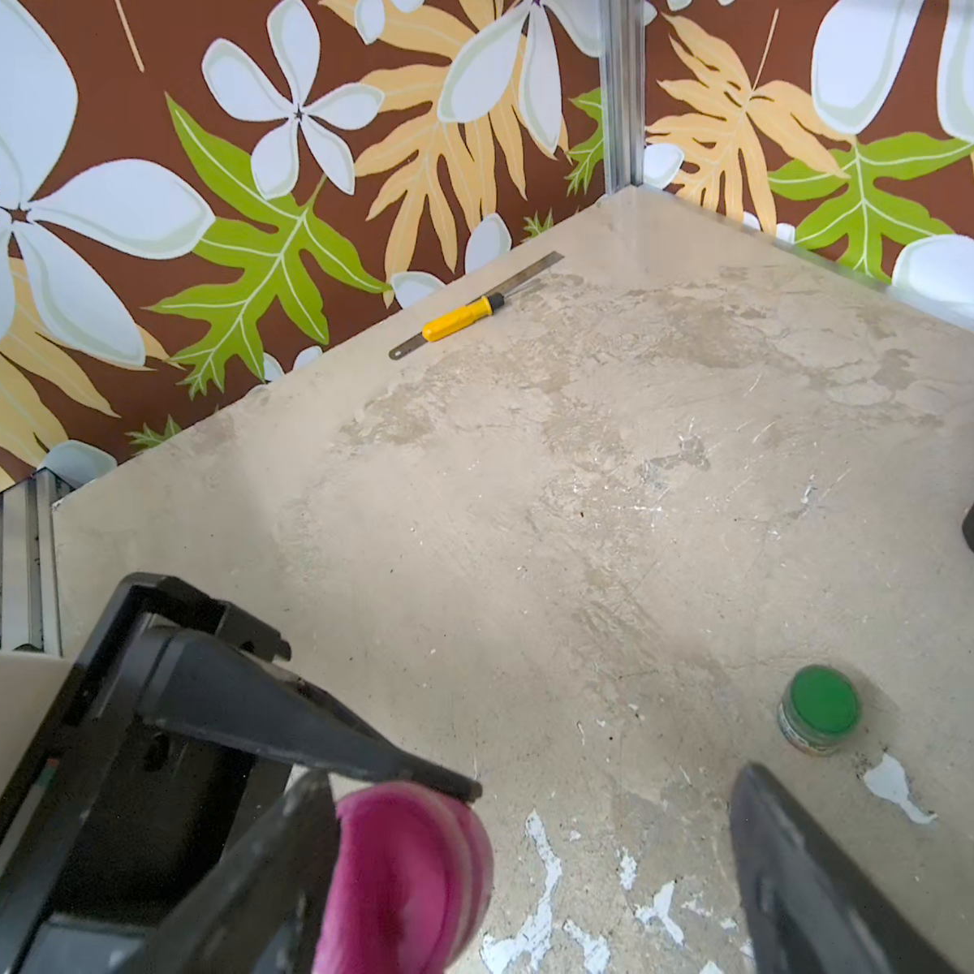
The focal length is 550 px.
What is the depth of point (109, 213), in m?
0.456
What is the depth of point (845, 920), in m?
0.063
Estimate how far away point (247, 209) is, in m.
0.512
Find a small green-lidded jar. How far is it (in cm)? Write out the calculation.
Position in the image: (817, 712)
Edge pixels: (796, 745), (843, 674)
Size in pixels = sqrt((843 - 796)**2 + (745 - 674)**2) = 85 px
Real size ~ 4.1 cm
Distance = focal length * real size / size in pixels = 550 * 4.1 / 85 = 26.5 cm
